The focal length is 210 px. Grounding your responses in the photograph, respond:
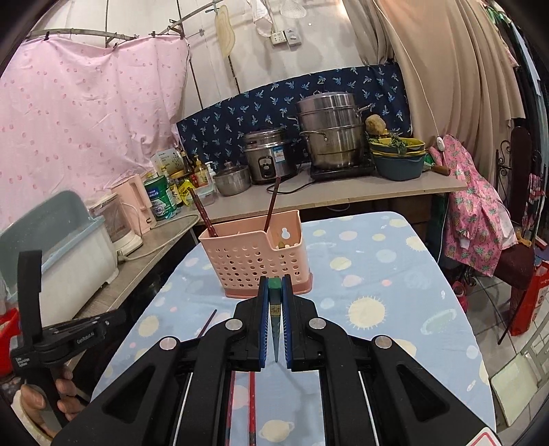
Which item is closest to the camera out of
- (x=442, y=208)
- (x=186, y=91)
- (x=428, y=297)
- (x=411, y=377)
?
(x=411, y=377)

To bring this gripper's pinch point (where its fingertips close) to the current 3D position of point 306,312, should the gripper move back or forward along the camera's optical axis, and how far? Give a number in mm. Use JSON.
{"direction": "back", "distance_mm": 44}

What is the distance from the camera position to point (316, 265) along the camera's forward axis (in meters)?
0.455

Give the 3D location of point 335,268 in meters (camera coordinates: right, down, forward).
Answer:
(0.123, 0.080, 0.429)

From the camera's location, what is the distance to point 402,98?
821 mm

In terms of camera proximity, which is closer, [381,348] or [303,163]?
[381,348]

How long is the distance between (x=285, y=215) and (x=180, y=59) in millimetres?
1428

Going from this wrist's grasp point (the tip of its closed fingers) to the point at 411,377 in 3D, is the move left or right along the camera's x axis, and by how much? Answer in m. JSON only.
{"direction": "right", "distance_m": 0.041}

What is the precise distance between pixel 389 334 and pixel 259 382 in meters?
0.204

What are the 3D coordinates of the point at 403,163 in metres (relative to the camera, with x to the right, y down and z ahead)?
(0.463, -0.244, 0.647)

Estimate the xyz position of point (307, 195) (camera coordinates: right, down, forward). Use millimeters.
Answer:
(114, -127, 766)

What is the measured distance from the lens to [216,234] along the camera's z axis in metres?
0.422

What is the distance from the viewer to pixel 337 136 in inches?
30.00

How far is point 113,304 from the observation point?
383 mm

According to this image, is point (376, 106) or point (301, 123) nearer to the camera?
point (301, 123)

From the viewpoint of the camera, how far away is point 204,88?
1.150 meters

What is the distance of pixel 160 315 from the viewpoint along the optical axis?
16.43 inches

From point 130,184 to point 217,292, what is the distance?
614 mm

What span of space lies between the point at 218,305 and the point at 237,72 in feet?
4.424

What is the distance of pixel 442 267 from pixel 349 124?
0.773 m

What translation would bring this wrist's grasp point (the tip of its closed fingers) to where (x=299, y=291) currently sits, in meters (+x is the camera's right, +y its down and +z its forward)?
(0.043, 0.079, 0.265)

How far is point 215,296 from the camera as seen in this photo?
0.442 m

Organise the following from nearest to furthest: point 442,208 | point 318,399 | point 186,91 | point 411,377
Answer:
point 411,377, point 318,399, point 442,208, point 186,91

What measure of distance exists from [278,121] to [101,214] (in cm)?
101.9

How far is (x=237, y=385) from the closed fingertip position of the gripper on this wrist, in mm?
231

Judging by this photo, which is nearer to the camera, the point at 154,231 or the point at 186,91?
the point at 154,231

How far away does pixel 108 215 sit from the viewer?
28.19 inches
